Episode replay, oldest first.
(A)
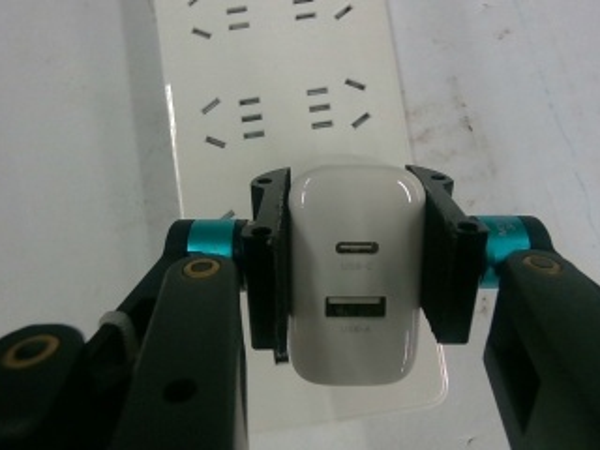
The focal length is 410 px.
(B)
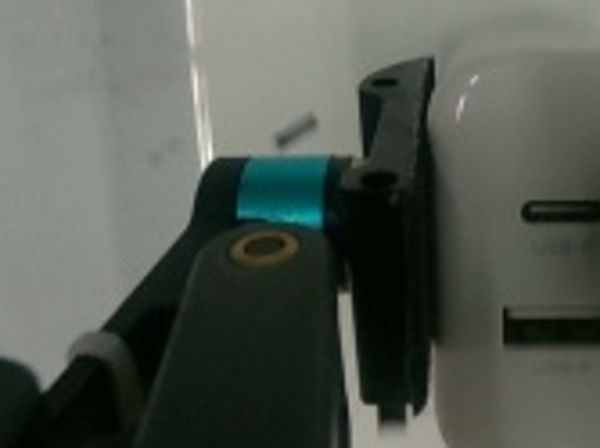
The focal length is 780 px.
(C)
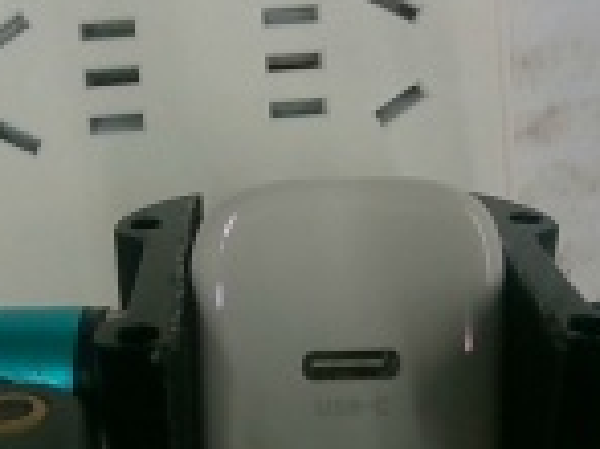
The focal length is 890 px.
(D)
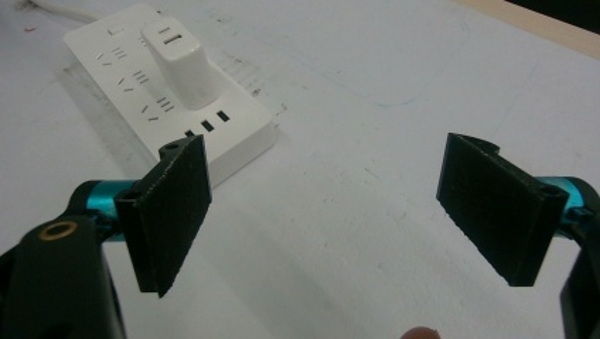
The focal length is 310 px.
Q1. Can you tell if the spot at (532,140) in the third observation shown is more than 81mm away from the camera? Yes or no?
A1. Yes.

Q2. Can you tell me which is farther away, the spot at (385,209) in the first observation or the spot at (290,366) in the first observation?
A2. The spot at (290,366) in the first observation.

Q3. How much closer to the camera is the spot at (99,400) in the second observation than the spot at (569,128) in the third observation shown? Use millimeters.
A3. 89mm.

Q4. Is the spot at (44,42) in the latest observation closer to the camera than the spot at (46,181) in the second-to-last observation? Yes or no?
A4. No.

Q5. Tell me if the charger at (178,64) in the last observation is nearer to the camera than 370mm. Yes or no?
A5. Yes.

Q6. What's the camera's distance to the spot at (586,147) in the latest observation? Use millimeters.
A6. 251mm.

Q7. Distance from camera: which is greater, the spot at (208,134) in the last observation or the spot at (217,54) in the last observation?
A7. The spot at (217,54) in the last observation.

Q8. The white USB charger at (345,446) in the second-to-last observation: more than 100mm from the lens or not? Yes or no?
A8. No.

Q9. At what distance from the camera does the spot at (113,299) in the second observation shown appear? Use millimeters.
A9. 173mm.

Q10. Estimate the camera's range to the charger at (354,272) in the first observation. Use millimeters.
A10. 91mm.

